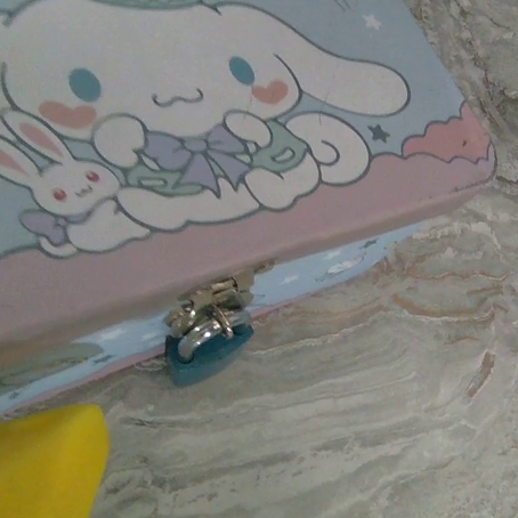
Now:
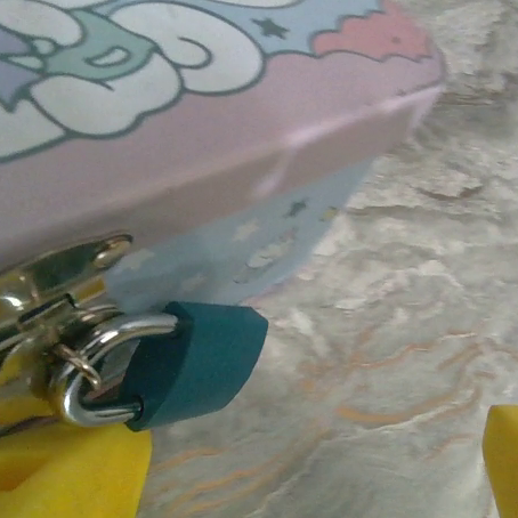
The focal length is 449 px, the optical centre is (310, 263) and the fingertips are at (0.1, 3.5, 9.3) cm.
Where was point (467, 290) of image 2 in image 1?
[503, 249]
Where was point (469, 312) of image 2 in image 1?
[501, 264]
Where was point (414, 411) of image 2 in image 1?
[444, 313]
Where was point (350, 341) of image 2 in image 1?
[411, 259]
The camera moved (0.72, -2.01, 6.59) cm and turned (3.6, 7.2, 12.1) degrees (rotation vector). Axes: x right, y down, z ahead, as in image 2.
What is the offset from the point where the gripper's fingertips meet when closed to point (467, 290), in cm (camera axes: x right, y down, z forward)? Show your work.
Match in image 1: (503, 249)
Lens distortion: small
Corrected for the turn = (503, 249) rotated by (-3.6, -7.2, -12.1) degrees = (435, 244)
Shift in y = 244 - 290 = -46 px
Pixels from centre = 244 - 263 = -19 px
Depth = (focal length * move down - pixels from centre * move ahead) / shift = (449 * (-2.01) - (-19) * 6.59) / (-46) = (-902.49 - (-125.21)) / (-46) = -777.28 / (-46) = 16.9 cm
Right of the camera = (x - centre x) * depth / focal length = (467 - 310) * 16.9 / 449 = 5.9 cm
Down from the camera = (y - centre y) * depth / focal length = (290 - 263) * 16.9 / 449 = 1.0 cm
Offset = (right, down, depth) - fingertips = (5.9, 1.0, 16.9) - (0.1, 3.5, 9.3) = (5.8, -2.5, 7.6) cm
Would the fingertips close on that exact spot? no
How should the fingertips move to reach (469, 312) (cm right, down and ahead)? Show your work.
Match in image 1: (501, 264)
Lens distortion: small
Corrected for the turn = (501, 264) rotated by (-3.6, -7.2, -12.1) degrees = (437, 259)
Shift in y = 259 - 312 = -53 px
Pixels from centre = 259 - 263 = -4 px
Depth = (focal length * move down - pixels from centre * move ahead) / shift = (449 * (-2.01) - (-4) * 6.59) / (-53) = (-902.49 - (-26.36)) / (-53) = -876.13 / (-53) = 16.5 cm
Right of the camera = (x - centre x) * depth / focal length = (469 - 310) * 16.5 / 449 = 5.8 cm
Down from the camera = (y - centre y) * depth / focal length = (312 - 263) * 16.5 / 449 = 1.8 cm
Offset = (right, down, depth) - fingertips = (5.8, 1.8, 16.5) - (0.1, 3.5, 9.3) = (5.7, -1.7, 7.2) cm
Would the fingertips close on that exact spot? no
